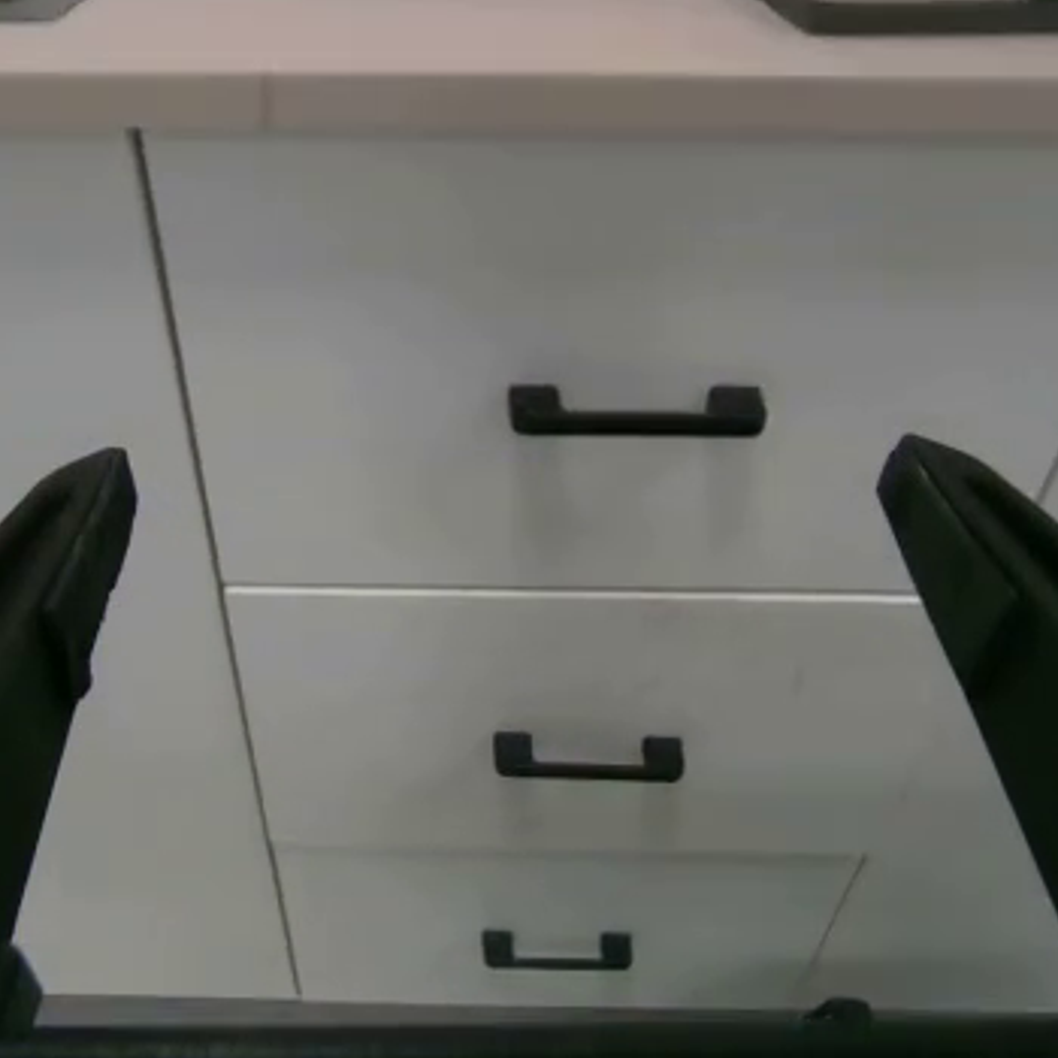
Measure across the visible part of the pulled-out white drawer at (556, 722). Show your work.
Actual span: about 35.5 cm
Endpoints: (248, 719), (934, 726)
Span in pixels = sqrt((934 - 248)^2 + (726 - 719)^2) = 686 px
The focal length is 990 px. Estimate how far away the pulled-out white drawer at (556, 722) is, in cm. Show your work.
Depth = focal length * actual span / span in pixels = 990 * 35.5 / 686 = 51.2 cm
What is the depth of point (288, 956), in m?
0.666
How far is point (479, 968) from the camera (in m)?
0.680
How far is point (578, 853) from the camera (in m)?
0.589
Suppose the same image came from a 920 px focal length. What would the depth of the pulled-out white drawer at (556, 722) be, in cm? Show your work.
Depth = focal length * actual span / span in pixels = 920 * 35.5 / 686 = 47.6 cm
